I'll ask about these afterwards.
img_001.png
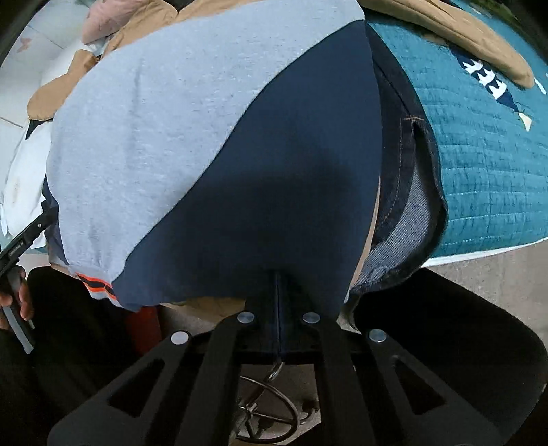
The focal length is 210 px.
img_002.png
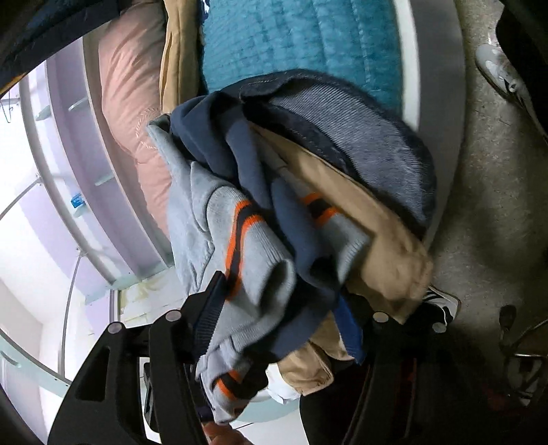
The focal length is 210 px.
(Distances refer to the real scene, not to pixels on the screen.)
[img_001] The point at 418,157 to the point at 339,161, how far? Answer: 2.6 inches
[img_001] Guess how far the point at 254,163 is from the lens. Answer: 4.8 inches
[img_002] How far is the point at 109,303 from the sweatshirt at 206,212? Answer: 60.5 inches
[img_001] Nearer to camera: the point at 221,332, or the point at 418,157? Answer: the point at 221,332
